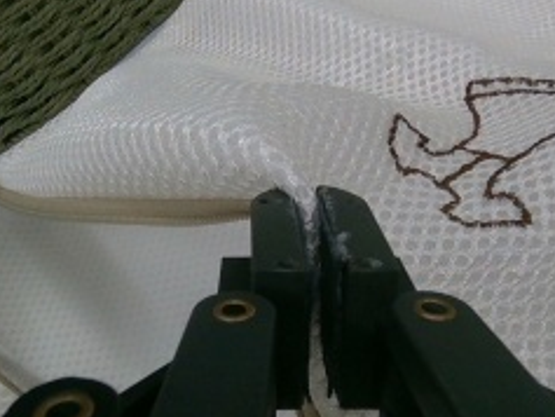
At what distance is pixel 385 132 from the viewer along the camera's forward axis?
0.172 m

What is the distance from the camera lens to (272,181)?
0.116 m

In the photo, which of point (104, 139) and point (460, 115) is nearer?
point (104, 139)

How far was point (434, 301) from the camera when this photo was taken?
2.98 inches

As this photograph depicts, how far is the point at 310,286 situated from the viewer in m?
0.080

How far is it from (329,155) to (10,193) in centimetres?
10.9

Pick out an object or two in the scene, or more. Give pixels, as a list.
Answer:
- beige cord (108, 209)
- brown stitched bird (492, 151)

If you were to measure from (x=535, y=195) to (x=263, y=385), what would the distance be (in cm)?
12.8

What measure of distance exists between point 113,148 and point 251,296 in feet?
0.267

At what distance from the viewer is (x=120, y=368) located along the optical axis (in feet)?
0.609

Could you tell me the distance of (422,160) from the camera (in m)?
0.169

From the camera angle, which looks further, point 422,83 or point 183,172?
point 422,83

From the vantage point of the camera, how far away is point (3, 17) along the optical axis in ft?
0.761

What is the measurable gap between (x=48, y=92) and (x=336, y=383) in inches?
9.61

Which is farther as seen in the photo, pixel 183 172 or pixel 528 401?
pixel 183 172

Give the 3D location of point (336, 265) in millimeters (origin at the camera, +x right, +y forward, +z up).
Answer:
(9, 82, -9)

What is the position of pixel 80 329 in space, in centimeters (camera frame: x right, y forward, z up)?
(-7.4, 19.1, -4.6)

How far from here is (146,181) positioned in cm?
13.8
